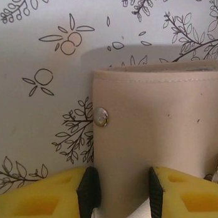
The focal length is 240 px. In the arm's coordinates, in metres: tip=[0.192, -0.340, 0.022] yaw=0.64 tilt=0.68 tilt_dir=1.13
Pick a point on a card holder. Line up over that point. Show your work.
Card holder: at (170, 125)
Spot straight below the gripper: (120, 177)
Error right in the picture ~ 0.016 m
Error up in the picture ~ 0.019 m
Picture right, in the arm's axes = (cos(yaw), sin(yaw)) = (cos(0.64), sin(0.64)) = (0.802, 0.597)
Picture up, in the arm's axes = (-sin(yaw), cos(yaw)) = (-0.597, 0.802)
Move = error right * picture right + error up * picture up = 0.016 * (0.802, 0.597) + 0.019 * (-0.597, 0.802) = (0.001, 0.025) m
Goal = tip + move = (0.192, -0.340) + (0.001, 0.025) = (0.193, -0.315) m
Distance to move = sqrt(0.001**2 + 0.025**2) = 0.025 m
Lined up already (within 0.02 m)? 0.025 >= 0.02, so no
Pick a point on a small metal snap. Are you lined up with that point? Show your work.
Small metal snap: at (101, 117)
Spot straight below the gripper: (120, 177)
Error right in the picture ~ -0.009 m
Error up in the picture ~ 0.025 m
Picture right, in the arm's axes = (cos(yaw), sin(yaw)) = (cos(0.64), sin(0.64)) = (0.802, 0.597)
Picture up, in the arm's axes = (-sin(yaw), cos(yaw)) = (-0.597, 0.802)
Move = error right * picture right + error up * picture up = -0.009 * (0.802, 0.597) + 0.025 * (-0.597, 0.802) = (-0.022, 0.015) m
Goal = tip + move = (0.192, -0.340) + (-0.022, 0.015) = (0.170, -0.325) m
Distance to move = sqrt((-0.022)**2 + 0.015**2) = 0.027 m
Lined up (within 0.02 m)? 0.027 >= 0.02, so no
